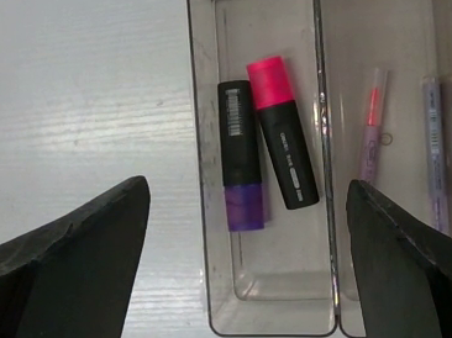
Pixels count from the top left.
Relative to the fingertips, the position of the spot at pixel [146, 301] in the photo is lower.
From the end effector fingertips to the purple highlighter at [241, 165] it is 18.9 centimetres.
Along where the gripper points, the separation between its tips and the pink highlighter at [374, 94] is 15.3 centimetres.
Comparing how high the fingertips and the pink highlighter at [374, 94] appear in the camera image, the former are lower.
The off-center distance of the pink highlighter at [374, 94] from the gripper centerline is 8.1 centimetres right.
